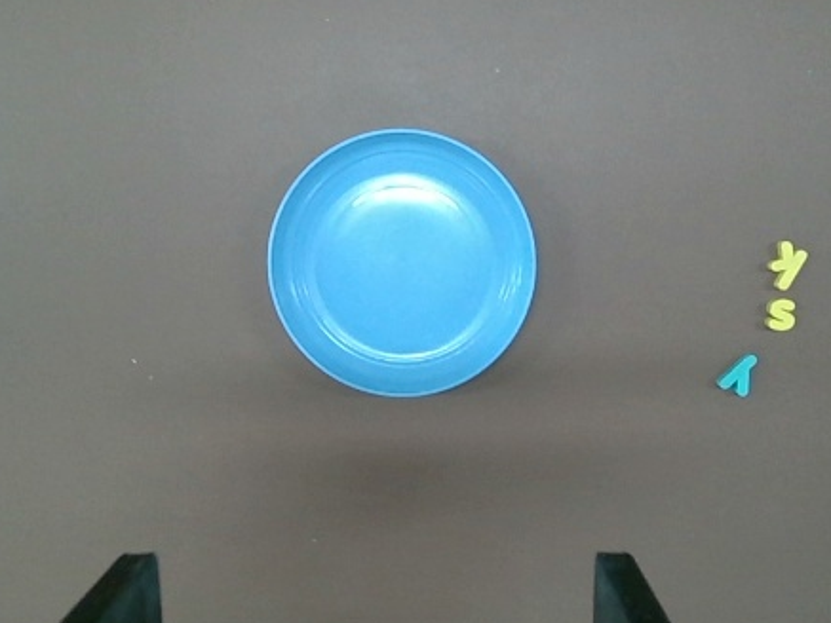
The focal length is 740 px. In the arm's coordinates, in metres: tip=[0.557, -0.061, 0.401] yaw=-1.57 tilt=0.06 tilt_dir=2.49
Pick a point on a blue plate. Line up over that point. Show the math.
Blue plate: at (402, 245)
Where the gripper would land: (432, 301)
Gap right in the picture ≈ -0.022 m
Gap up in the picture ≈ 0.042 m
Picture right, in the arm's axes = (cos(yaw), sin(yaw)) = (cos(-1.57), sin(-1.57)) = (0.001, -1.000)
Picture up, in the arm's axes = (-sin(yaw), cos(yaw)) = (1.000, 0.001)
Move = gap right * picture right + gap up * picture up = -0.022 * (0.001, -1.000) + 0.042 * (1.000, 0.001) = (0.042, 0.022) m
New position = tip + move = (0.557, -0.061) + (0.042, 0.022) = (0.599, -0.039) m
Distance to move = sqrt(0.042^2 + 0.022^2) = 0.047 m
Lined up to begin with (within 0.02 m)? 0.047 >= 0.02, so no
